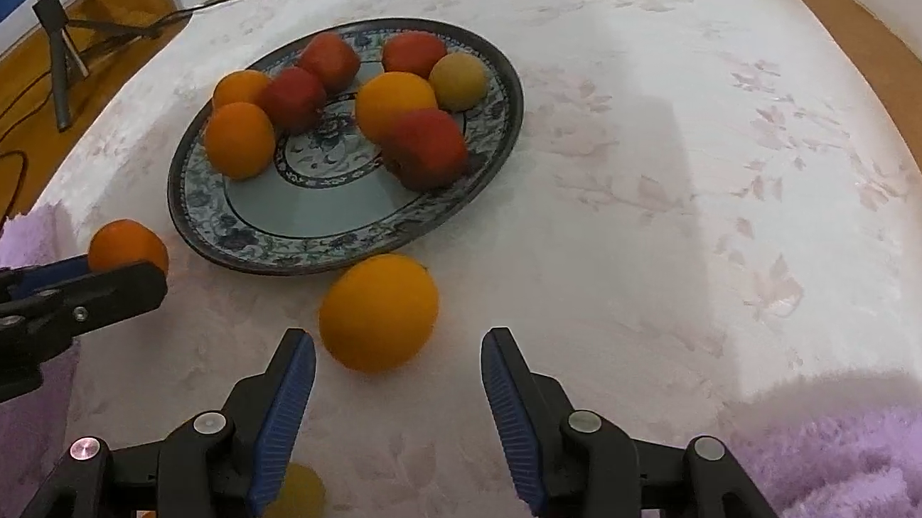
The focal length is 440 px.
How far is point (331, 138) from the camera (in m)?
0.21
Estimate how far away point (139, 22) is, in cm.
42.6
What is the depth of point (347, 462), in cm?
12.5
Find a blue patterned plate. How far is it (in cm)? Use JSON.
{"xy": [326, 206], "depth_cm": 18.4}
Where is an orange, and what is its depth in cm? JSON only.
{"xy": [382, 308], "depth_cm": 12.5}
